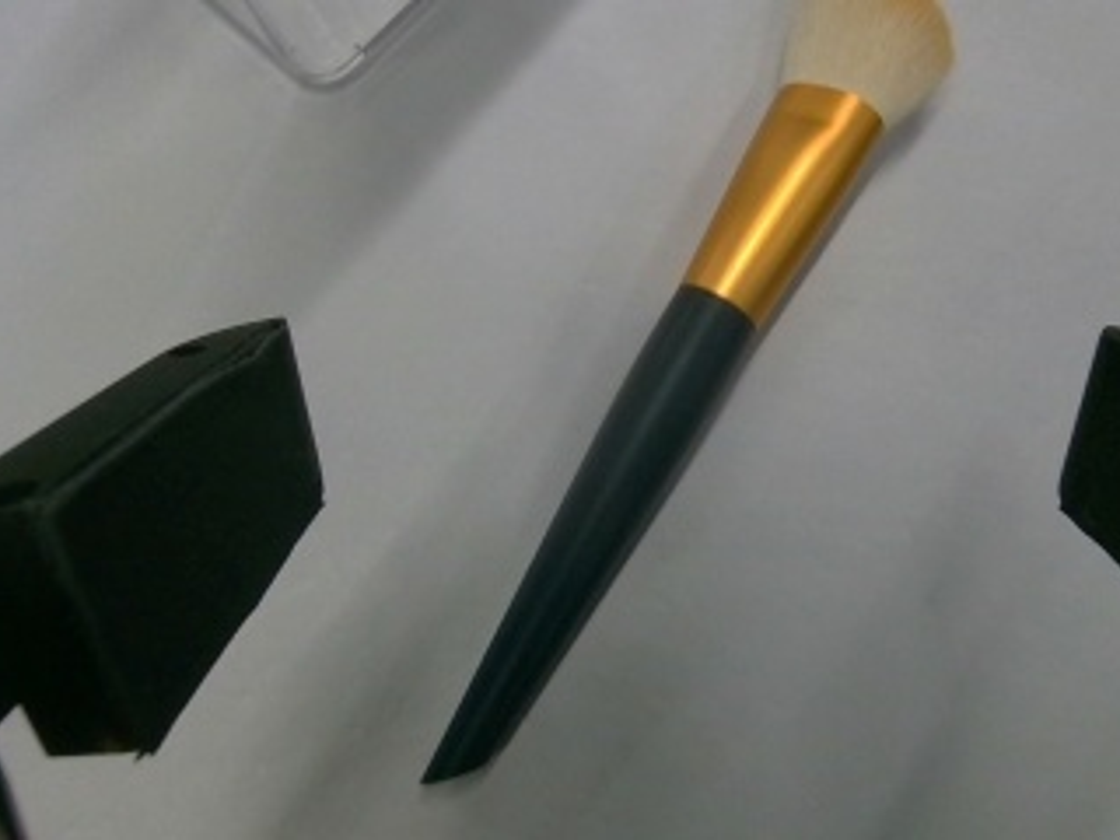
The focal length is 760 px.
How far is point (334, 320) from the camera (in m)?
0.147
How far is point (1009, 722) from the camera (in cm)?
14.5
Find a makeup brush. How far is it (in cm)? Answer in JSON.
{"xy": [866, 61], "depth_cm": 14.4}
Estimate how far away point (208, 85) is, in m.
0.152
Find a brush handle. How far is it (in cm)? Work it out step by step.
Location: (680, 376)
Edge pixels: (453, 776), (724, 302)
Apparent size = sqrt((724 - 453)^2 + (776 - 302)^2) = 546 px
Real size ≈ 9.7 cm
Depth = focal length * real size / apparent size = 760 * 9.7 / 546 = 13.5 cm
